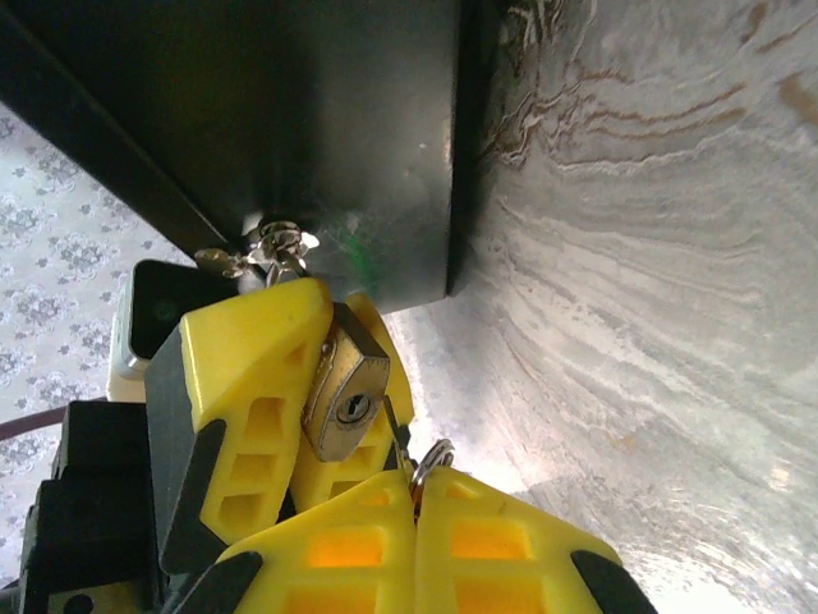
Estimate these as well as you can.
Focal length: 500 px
Operator: The small brass padlock: still ahead of the fingertips after they advance 39 mm in the direction they face? (Y/N)
Robot: N
Operator: side-to-side offset of the small brass padlock from fingertips
Tell me briefly.
Robot: For the small brass padlock: 16 mm to the left.
Operator: For alignment with the small brass padlock, how much vertical motion in the tool frame does the gripper need? Tell me briefly.
Robot: Approximately 9 mm up.
